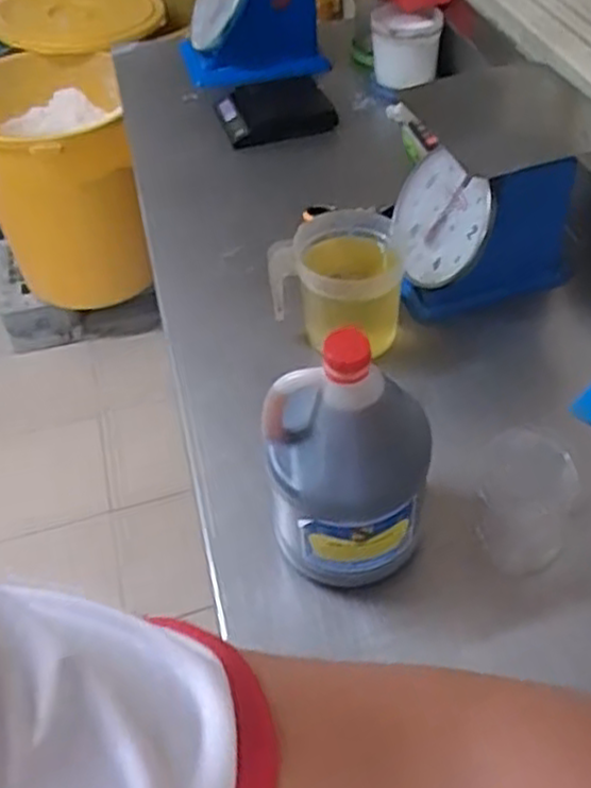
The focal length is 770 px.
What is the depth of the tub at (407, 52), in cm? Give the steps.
Opposite edges: (394, 5), (394, 91)
Real span ≈ 17.0 cm
Apparent span = 91 − 5 = 86 px
Distance = focal length × real span ÷ apparent span = 770 × 17.0 ÷ 86 = 152.2 cm
